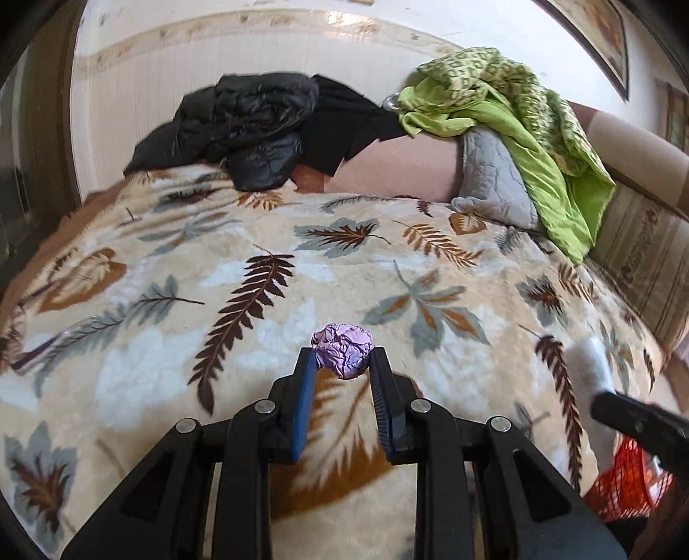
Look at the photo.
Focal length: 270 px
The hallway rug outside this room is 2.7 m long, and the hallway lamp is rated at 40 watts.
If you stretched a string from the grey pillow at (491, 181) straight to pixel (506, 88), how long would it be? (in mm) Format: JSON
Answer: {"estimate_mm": 435}
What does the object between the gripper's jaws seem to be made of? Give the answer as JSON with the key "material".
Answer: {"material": "crumpled paper or foil"}
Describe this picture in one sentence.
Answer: A black two-jaw gripper holds a crumpled purple ball above a bed with a leaf-patterned cover, with dark clothing, pillows and a green blanket piled at the far end.
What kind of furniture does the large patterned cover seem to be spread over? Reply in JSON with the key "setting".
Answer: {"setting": "bed"}
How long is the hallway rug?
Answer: The hallway rug is 2.7 m long.
